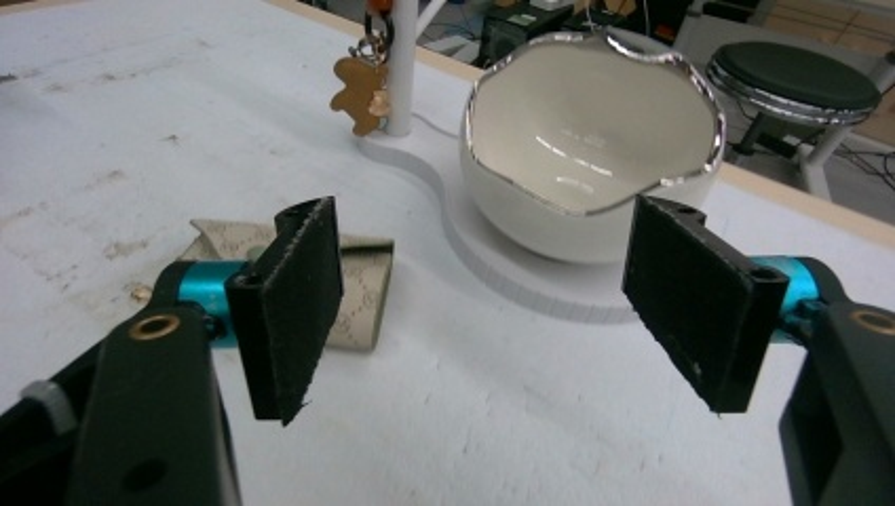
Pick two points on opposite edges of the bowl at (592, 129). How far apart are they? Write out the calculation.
Physical size ≈ 12.5 cm
Opposite edges: (485, 213), (691, 66)
Size in the image = √((691 − 485)² + (213 − 66)²) = 253 px
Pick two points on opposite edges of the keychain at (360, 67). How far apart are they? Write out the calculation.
Physical size ≈ 3.4 cm
Opposite edges: (334, 66), (387, 69)
Size in the image = √((387 − 334)² + (69 − 66)²) = 53 px
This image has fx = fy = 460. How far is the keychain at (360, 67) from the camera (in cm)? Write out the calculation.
Distance = focal length × physical size / size in the image = 460 × 3.4 / 53 = 29.5 cm
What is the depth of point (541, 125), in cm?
29.2
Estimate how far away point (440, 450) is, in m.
0.195
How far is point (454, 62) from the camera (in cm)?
48.2
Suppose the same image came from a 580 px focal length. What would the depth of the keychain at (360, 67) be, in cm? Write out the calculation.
Distance = focal length × physical size / size in the image = 580 × 3.4 / 53 = 37.2 cm
